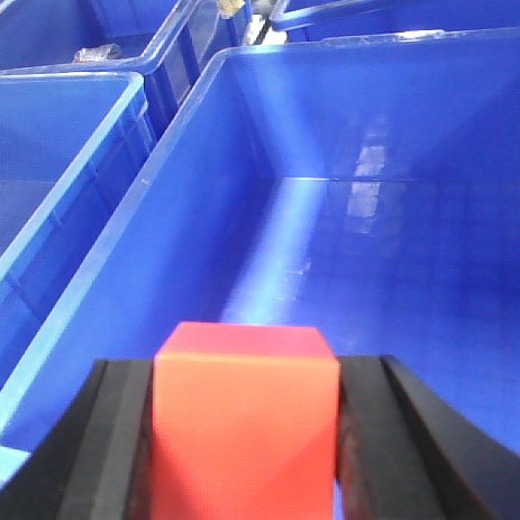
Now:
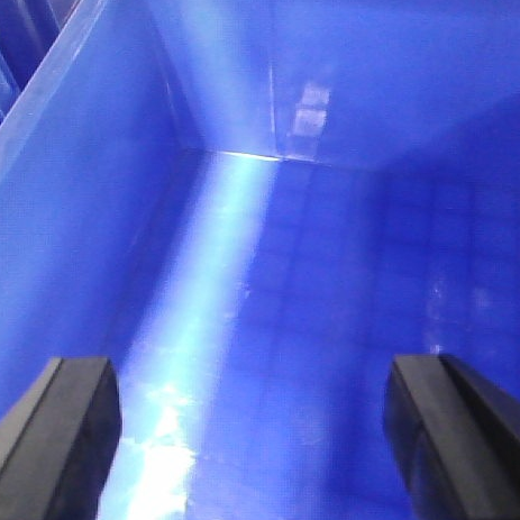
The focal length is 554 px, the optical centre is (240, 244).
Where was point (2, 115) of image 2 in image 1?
[149, 151]
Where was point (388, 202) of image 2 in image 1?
[407, 199]
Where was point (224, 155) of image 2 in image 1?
[289, 179]
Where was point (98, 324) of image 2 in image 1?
[209, 278]
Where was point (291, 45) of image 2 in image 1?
[328, 95]
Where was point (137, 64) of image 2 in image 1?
[231, 115]
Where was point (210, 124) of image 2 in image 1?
[279, 157]
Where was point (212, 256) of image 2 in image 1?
[283, 239]
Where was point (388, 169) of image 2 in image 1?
[406, 177]
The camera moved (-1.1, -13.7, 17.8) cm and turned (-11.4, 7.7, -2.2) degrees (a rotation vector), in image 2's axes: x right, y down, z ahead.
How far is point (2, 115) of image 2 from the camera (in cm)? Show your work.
Same point in image 1: (149, 151)
Lens distortion: small
Without the rotation = (149, 151) rotated by (11.4, -7.7, 2.2) degrees = (69, 21)
Shift in y = 21 - 115 = -94 px
Pixels from centre = 21 - 244 = -223 px
Depth = (focal length * move down - pixels from centre * move ahead) / shift = (554 * (-13.7) - (-223) * 17.8) / (-94) = (-7589.8 - (-3969.4)) / (-94) = -3620.4 / (-94) = 38.5 cm
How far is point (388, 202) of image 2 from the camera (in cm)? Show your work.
Same point in image 1: (407, 199)
Lens distortion: small
Without the rotation = (407, 199) rotated by (11.4, -7.7, 2.2) degrees = (336, 93)
Shift in y = 93 - 202 = -109 px
Pixels from centre = 93 - 244 = -151 px
Depth = (focal length * move down - pixels from centre * move ahead) / shift = (554 * (-13.7) - (-151) * 17.8) / (-109) = (-7589.8 - (-2687.8)) / (-109) = -4902 / (-109) = 45.0 cm
